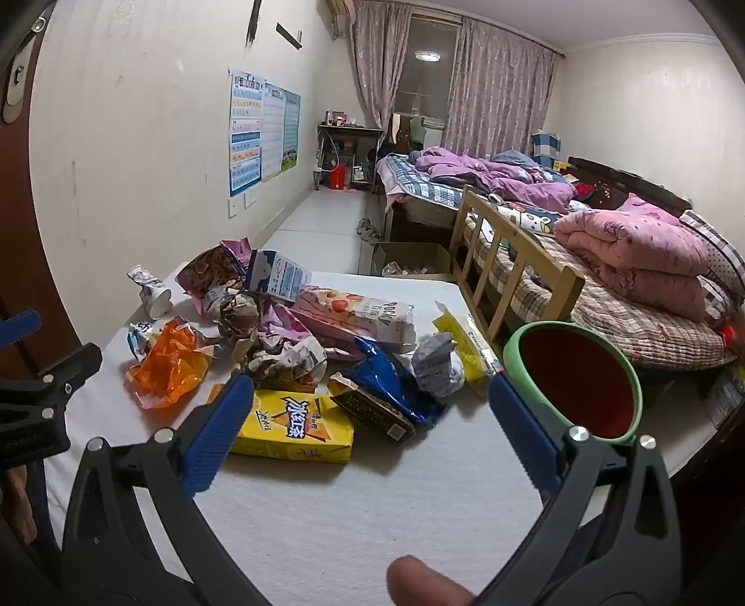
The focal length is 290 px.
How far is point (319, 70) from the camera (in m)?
2.167
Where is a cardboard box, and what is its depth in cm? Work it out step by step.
Pixel: (412, 255)
Opposite edges: (372, 257), (450, 263)
Size in the image = sqrt((450 - 372)**2 + (263 - 257)**2) = 78 px
Real size ~ 32.7 cm
Distance = focal length * real size / size in the image = 290 * 32.7 / 78 = 121.6 cm
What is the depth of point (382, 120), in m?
2.856
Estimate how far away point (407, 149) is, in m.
3.048
